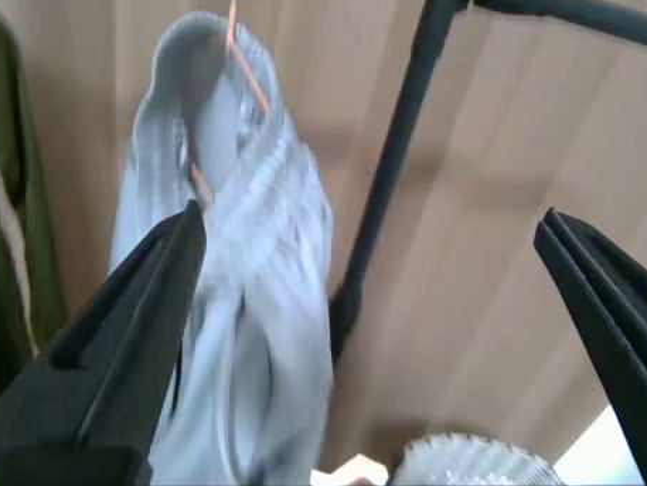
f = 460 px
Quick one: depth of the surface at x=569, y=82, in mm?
Maybe 608 millimeters.
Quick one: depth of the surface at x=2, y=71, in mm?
Maybe 462 millimeters.
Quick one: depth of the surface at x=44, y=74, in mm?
Maybe 491 millimeters.
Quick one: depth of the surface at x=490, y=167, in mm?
Maybe 677 millimeters.
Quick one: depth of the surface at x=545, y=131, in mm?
Maybe 651 millimeters.
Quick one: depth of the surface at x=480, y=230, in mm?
Maybe 752 millimeters.
